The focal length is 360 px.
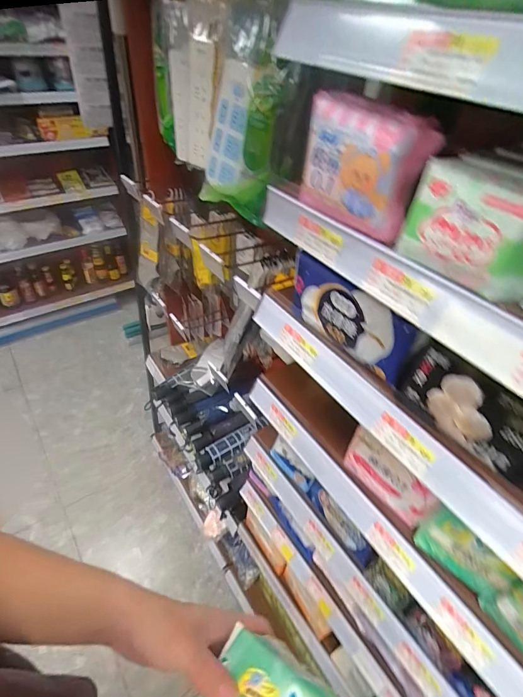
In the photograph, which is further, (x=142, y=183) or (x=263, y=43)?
(x=142, y=183)

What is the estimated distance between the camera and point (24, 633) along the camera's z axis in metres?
0.33

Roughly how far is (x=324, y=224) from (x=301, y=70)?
275mm

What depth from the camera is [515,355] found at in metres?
0.26

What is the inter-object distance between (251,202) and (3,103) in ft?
7.44

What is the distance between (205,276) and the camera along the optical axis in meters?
1.03

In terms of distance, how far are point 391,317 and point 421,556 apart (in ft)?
1.02

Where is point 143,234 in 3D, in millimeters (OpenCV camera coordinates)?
(-352, -341, 1085)

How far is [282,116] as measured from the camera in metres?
0.52

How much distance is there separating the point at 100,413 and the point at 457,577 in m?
1.99

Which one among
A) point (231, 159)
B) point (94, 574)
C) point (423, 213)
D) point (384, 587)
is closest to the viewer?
point (423, 213)

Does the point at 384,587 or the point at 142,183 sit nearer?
the point at 384,587

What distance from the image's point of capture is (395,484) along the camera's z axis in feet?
1.50

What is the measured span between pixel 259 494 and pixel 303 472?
0.957ft

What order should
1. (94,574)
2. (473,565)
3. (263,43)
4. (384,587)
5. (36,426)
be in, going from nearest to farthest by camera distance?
(94,574) < (473,565) < (263,43) < (384,587) < (36,426)

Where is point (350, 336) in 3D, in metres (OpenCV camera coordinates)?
(0.099, -0.013, 0.405)

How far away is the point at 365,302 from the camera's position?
370 millimetres

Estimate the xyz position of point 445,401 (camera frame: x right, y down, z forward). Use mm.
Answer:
(168, 48, 334)

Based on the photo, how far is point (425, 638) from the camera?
0.51 metres

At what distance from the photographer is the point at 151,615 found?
0.32 m

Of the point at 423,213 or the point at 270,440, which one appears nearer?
the point at 423,213

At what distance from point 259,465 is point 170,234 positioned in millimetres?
688

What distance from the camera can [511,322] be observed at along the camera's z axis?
253mm
